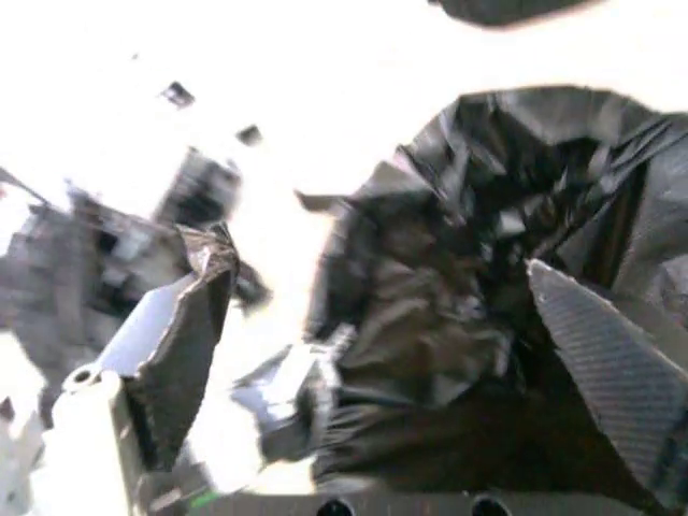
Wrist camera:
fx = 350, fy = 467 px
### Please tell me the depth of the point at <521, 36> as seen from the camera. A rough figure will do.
Around 33 centimeters.

